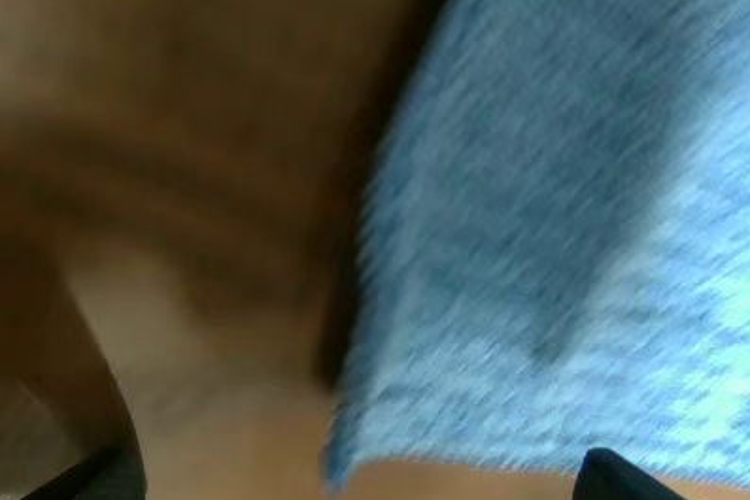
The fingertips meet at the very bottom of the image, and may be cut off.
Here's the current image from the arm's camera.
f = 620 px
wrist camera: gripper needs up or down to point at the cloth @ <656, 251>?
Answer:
Up.
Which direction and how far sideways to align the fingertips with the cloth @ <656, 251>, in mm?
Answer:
57 millimeters to the right.
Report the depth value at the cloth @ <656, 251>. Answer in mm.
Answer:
113 millimeters.
